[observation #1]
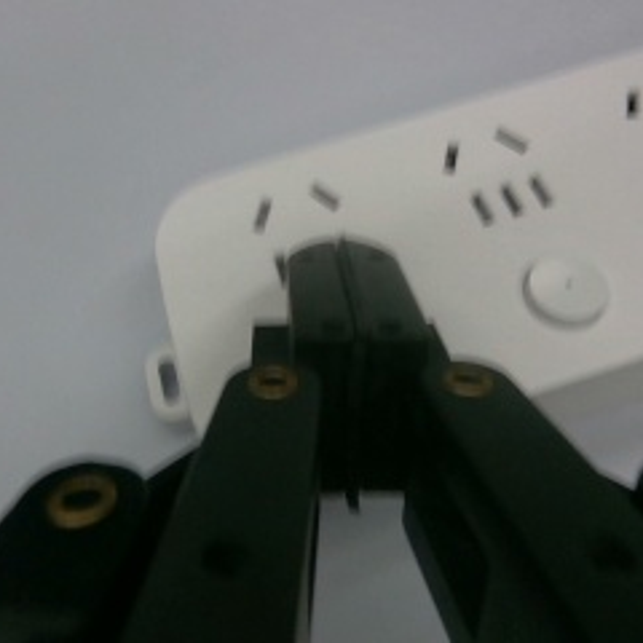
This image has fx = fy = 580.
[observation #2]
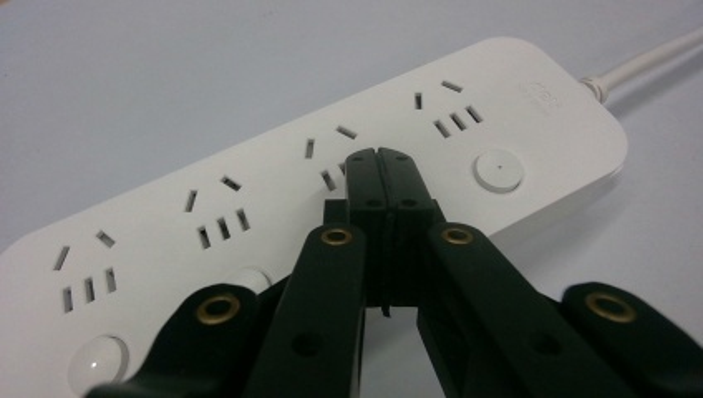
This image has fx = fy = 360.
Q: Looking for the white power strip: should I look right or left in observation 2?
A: left
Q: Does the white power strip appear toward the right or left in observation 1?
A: right
